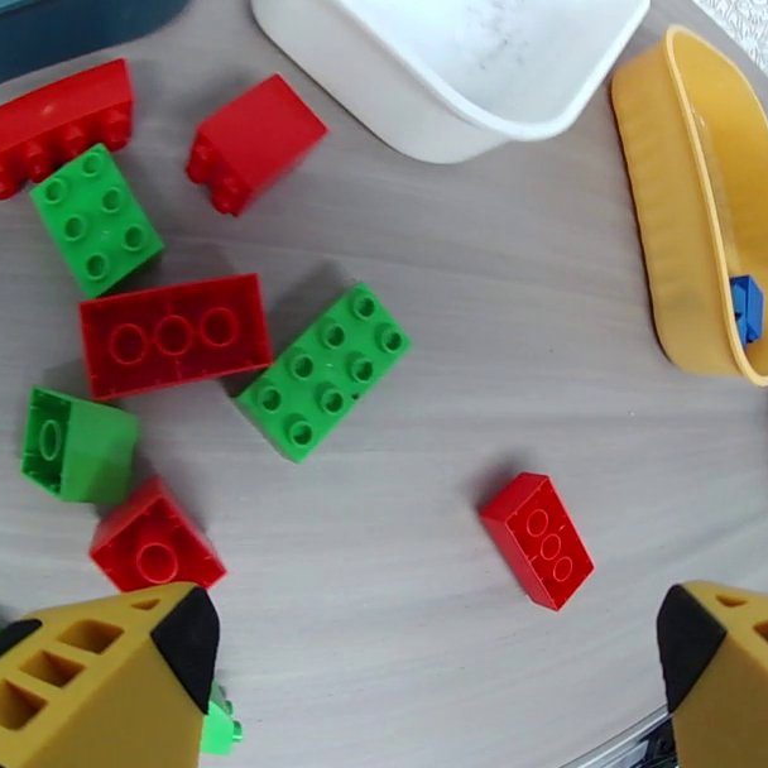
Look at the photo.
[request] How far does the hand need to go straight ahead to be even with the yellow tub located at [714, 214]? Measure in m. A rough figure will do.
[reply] 0.20
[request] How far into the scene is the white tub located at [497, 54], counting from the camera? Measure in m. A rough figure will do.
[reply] 0.26
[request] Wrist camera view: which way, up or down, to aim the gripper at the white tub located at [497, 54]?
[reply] up
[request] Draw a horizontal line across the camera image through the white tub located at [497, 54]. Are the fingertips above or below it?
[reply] below
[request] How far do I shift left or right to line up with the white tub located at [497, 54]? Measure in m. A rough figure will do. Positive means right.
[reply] +0.04
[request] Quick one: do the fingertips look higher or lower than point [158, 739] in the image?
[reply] higher
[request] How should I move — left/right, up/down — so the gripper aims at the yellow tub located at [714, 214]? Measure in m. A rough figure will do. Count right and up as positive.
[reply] +0.16, +0.05
